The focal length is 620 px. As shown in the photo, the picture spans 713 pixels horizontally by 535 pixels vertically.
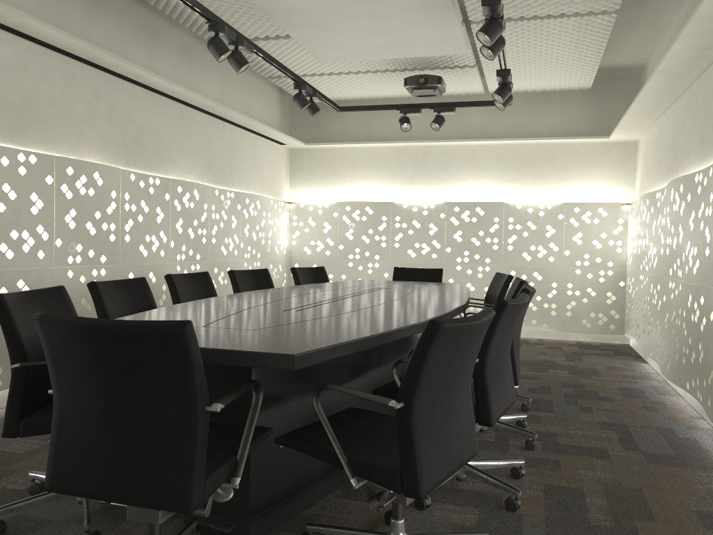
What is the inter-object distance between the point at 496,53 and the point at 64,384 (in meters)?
2.51

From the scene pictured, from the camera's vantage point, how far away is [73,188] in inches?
147

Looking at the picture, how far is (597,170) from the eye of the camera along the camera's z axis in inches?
246

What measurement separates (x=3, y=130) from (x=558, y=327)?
5.09 meters

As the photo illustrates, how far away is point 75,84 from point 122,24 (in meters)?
0.68

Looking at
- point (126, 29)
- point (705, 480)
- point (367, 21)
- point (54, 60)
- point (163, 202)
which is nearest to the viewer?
point (705, 480)

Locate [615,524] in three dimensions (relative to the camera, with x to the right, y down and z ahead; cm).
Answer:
(88, 88, 211)

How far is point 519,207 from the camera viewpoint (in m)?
6.46

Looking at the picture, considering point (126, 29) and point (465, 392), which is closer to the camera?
point (465, 392)

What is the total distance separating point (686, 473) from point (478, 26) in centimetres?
316

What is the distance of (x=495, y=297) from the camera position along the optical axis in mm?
4366

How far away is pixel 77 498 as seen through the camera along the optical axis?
210 cm

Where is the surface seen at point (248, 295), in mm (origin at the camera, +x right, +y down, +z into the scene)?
(-567, 144, 3234)

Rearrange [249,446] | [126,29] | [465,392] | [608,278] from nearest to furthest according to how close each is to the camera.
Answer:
[249,446] → [465,392] → [126,29] → [608,278]

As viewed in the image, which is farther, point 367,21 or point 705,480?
point 367,21

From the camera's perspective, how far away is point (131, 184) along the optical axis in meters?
4.29

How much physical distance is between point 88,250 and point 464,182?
4012 millimetres

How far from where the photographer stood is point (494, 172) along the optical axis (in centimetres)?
652

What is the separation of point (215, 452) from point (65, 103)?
293cm

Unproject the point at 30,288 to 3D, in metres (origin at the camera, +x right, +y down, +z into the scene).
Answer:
(-1.81, 0.12, 3.43)

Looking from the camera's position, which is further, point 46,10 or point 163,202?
point 163,202

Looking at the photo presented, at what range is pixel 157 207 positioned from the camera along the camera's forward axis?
4.57 metres

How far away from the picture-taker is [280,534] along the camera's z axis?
1.97m
